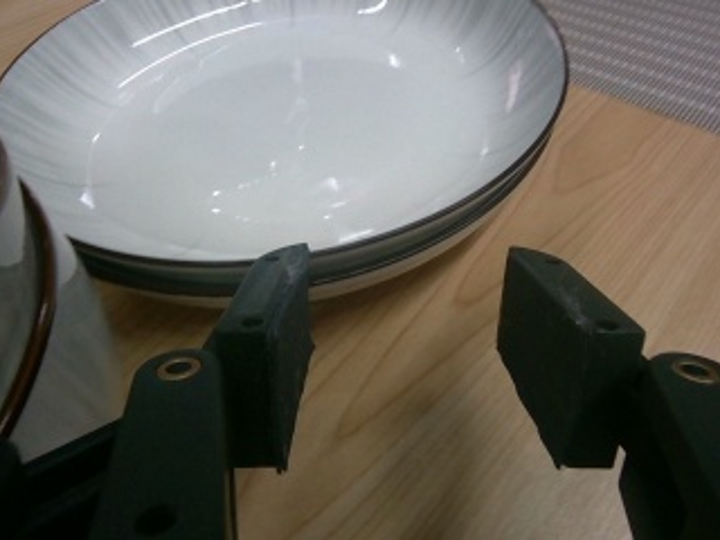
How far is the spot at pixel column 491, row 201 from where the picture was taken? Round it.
12 centimetres
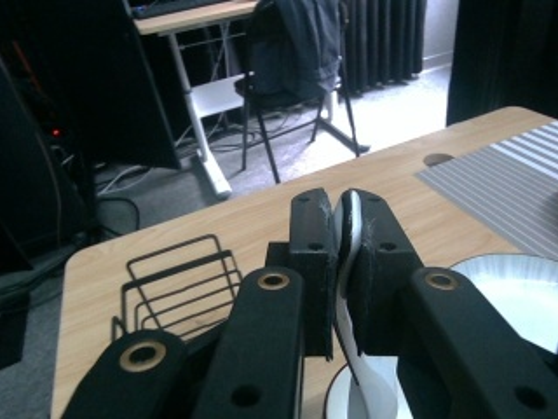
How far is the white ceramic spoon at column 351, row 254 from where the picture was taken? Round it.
9 centimetres
